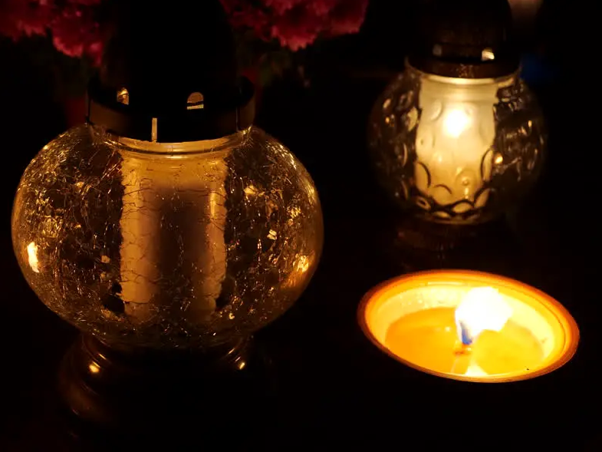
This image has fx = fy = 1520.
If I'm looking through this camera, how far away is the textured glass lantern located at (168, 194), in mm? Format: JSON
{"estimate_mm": 811}
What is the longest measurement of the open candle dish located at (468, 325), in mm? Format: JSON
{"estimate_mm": 130}
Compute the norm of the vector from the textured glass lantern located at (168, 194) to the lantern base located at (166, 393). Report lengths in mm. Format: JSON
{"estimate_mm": 115}
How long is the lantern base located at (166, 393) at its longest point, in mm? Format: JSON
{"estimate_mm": 117}
